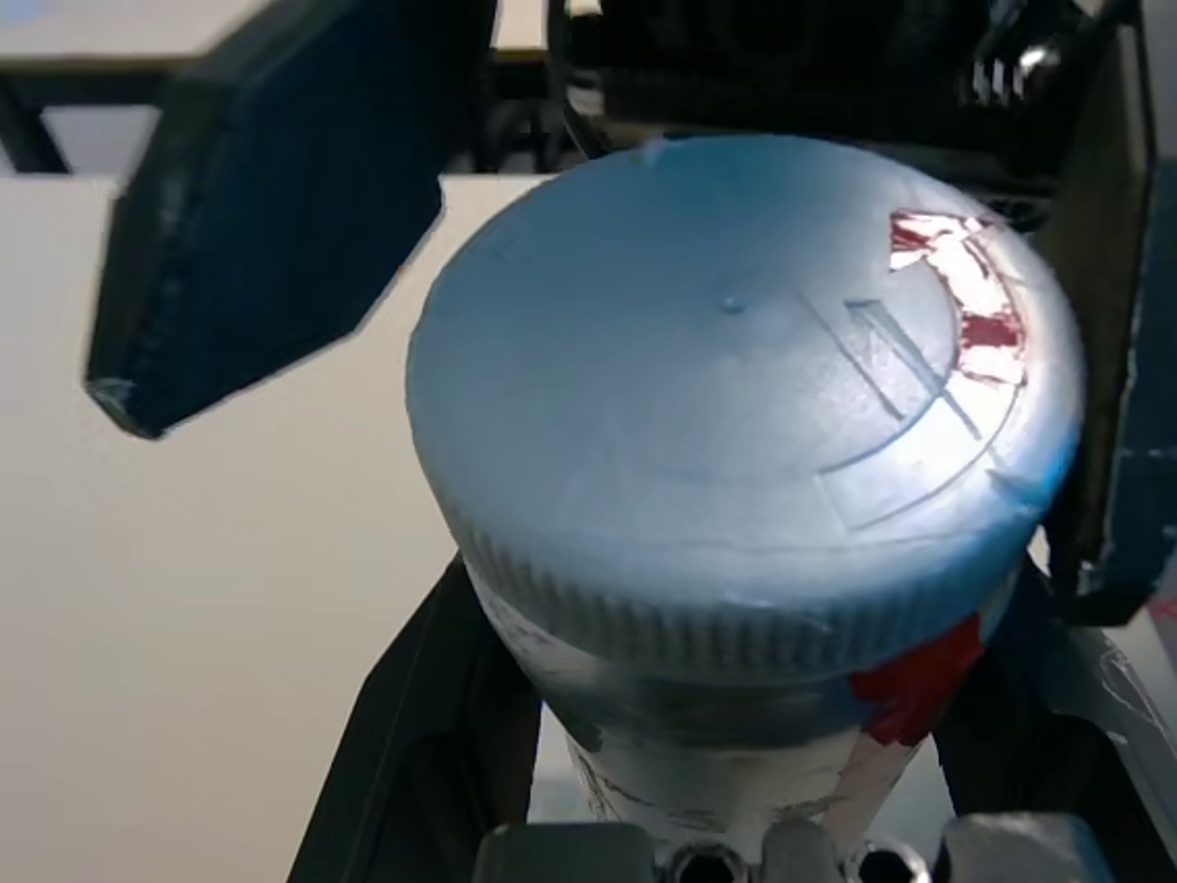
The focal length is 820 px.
- i wonder if the cap at (x=742, y=392) is wider than 4 in
(yes/no)
- No
